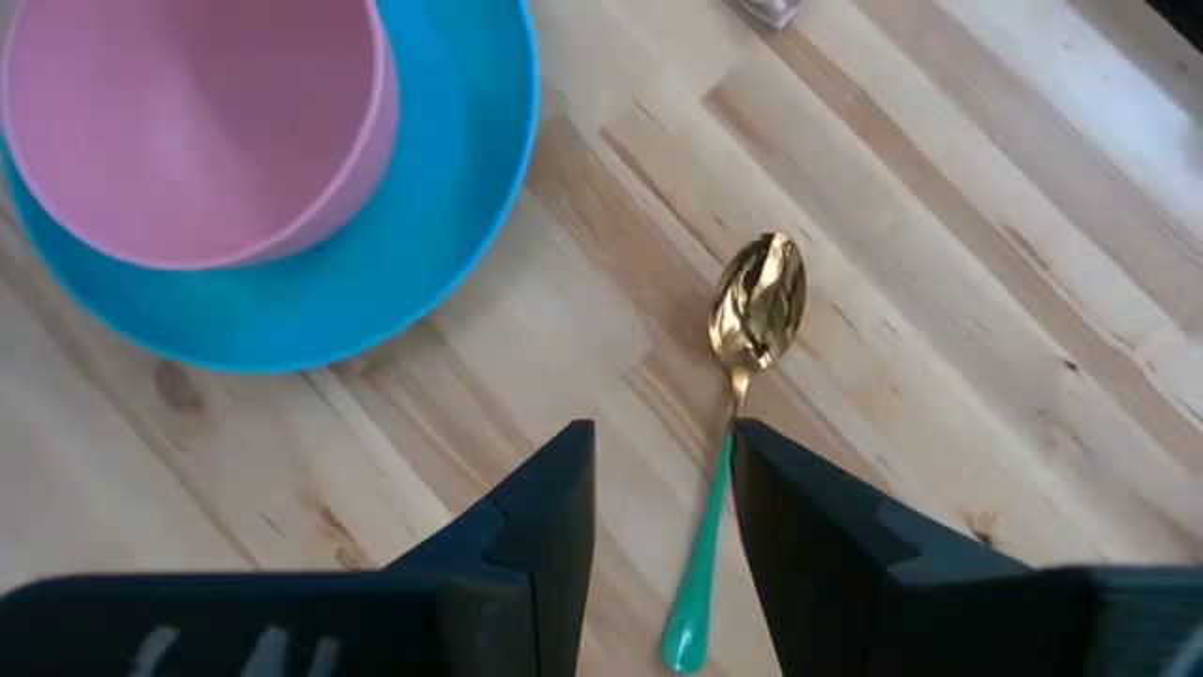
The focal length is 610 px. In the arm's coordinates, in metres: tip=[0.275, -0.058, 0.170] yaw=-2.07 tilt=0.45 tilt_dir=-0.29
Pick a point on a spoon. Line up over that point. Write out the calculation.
Spoon: pixel (762, 283)
Where the gripper would land: (671, 412)
Gap right in the image ~ 0.040 m
Gap up in the image ~ 0.057 m
Image right, in the arm's axes = (cos(yaw), sin(yaw)) = (cos(-2.07), sin(-2.07)) = (-0.479, -0.878)
Image up, in the arm's axes = (-sin(yaw), cos(yaw)) = (0.878, -0.479)
Move = gap right * image right + gap up * image up = 0.040 * (-0.479, -0.878) + 0.057 * (0.878, -0.479) = (0.031, -0.062) m
Target = tip + move = (0.275, -0.058) + (0.031, -0.062) = (0.306, -0.120) m
Distance to move = sqrt(0.031**2 + (-0.062)**2) = 0.069 m
Lined up before moving (within 0.02 m)? 0.069 >= 0.02, so no
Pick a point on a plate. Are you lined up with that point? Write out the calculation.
Plate: pixel (286, 316)
Where the gripper would land: (671, 412)
Gap right in the image ~ -0.186 m
Gap up in the image ~ 0.045 m
Image right, in the arm's axes = (cos(yaw), sin(yaw)) = (cos(-2.07), sin(-2.07)) = (-0.479, -0.878)
Image up, in the arm's axes = (-sin(yaw), cos(yaw)) = (0.878, -0.479)
Move = gap right * image right + gap up * image up = -0.186 * (-0.479, -0.878) + 0.045 * (0.878, -0.479) = (0.129, 0.142) m
Target = tip + move = (0.275, -0.058) + (0.129, 0.142) = (0.404, 0.084) m
Distance to move = sqrt(0.129**2 + 0.142**2) = 0.192 m
Lined up (within 0.02 m)? 0.192 >= 0.02, so no
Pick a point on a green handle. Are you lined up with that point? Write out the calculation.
Green handle: pixel (687, 630)
Where the gripper would land: (671, 412)
Gap right in the image ~ 0.008 m
Gap up in the image ~ -0.102 m
Image right, in the arm's axes = (cos(yaw), sin(yaw)) = (cos(-2.07), sin(-2.07)) = (-0.479, -0.878)
Image up, in the arm's axes = (-sin(yaw), cos(yaw)) = (0.878, -0.479)
Move = gap right * image right + gap up * image up = 0.008 * (-0.479, -0.878) + (-0.102) * (0.878, -0.479) = (-0.093, 0.042) m
Target = tip + move = (0.275, -0.058) + (-0.093, 0.042) = (0.182, -0.016) m
Distance to move = sqrt((-0.093)**2 + 0.042**2) = 0.102 m
Lined up (within 0.02 m)? 0.102 >= 0.02, so no
